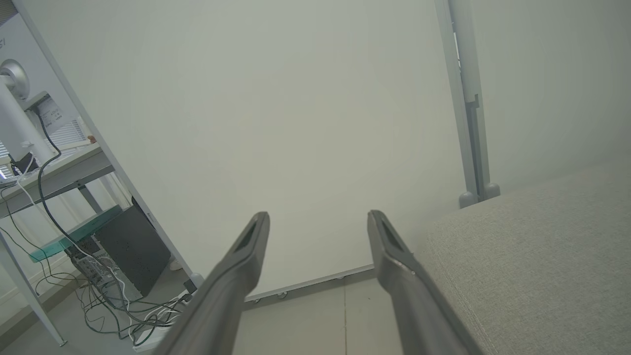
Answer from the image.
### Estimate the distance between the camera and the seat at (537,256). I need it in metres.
Maybe 0.284 meters.

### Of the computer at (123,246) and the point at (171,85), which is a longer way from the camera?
The computer at (123,246) is further away.

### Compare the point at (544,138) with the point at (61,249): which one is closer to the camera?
The point at (544,138) is in front.

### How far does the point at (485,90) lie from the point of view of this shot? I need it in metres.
It's about 0.595 meters away.

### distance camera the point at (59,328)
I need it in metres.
It's 1.345 meters away.

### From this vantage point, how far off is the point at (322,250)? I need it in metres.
0.785 meters, roughly.

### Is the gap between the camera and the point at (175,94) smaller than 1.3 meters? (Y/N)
Y

